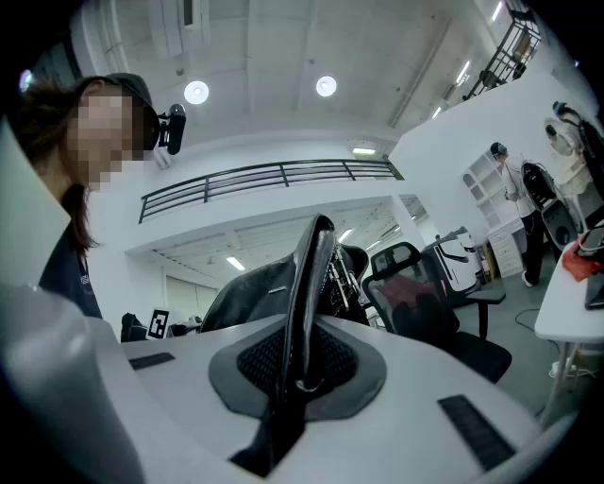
Which has the lower depth value, the spot at pixel x=284, y=322 or the spot at pixel x=302, y=141?
Answer: The spot at pixel x=284, y=322 is nearer the lens.
Tell me the distance between the spot at pixel x=246, y=118 and the spot at pixel x=302, y=141. In feet, please.
Answer: Best guess: 5.2 feet.
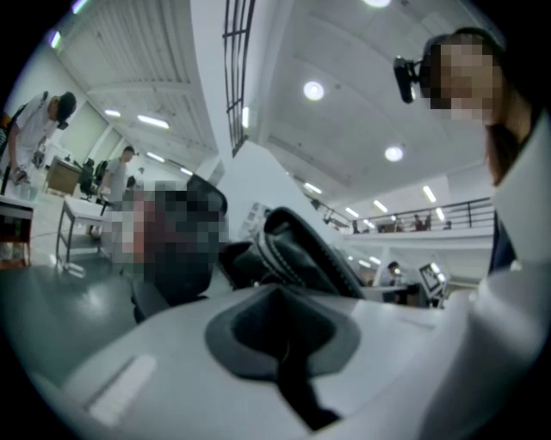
Which has the lower depth value, the spot at pixel x=374, y=167 or the spot at pixel x=318, y=155?
Answer: The spot at pixel x=374, y=167 is nearer the lens.
Tell me the distance between the spot at pixel x=318, y=155 and the spot at pixel x=374, y=167. In feet, please.
Answer: Best guess: 7.8 feet.
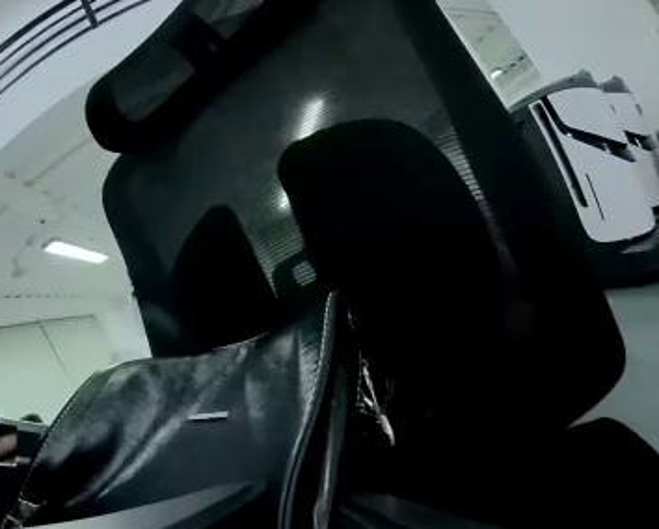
Which has the lower depth value, the spot at pixel x=43, y=356 or the spot at pixel x=64, y=315?
Answer: The spot at pixel x=43, y=356 is nearer the lens.
Tell me the distance between the spot at pixel x=43, y=356 and the spot at pixel x=32, y=241. In feet, please.
Answer: Best guess: 7.3 feet.
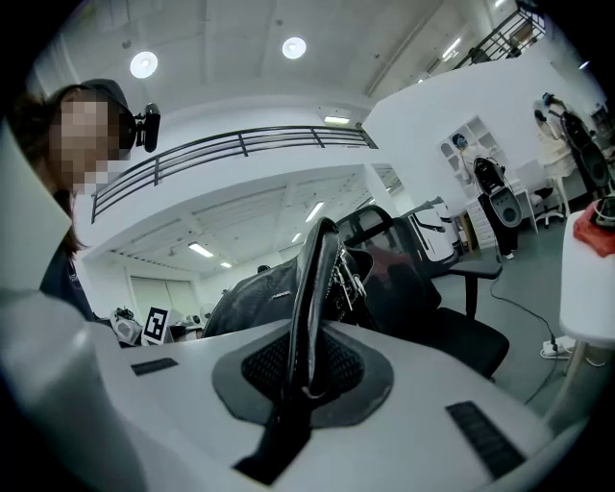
Which has the lower depth value, the spot at pixel x=203, y=296 or the spot at pixel x=253, y=115?
Answer: The spot at pixel x=253, y=115 is nearer the lens.
Tell me the distance between the spot at pixel x=283, y=172 and the spot at pixel x=178, y=291. In feet, please.
Answer: Best guess: 16.3 feet.
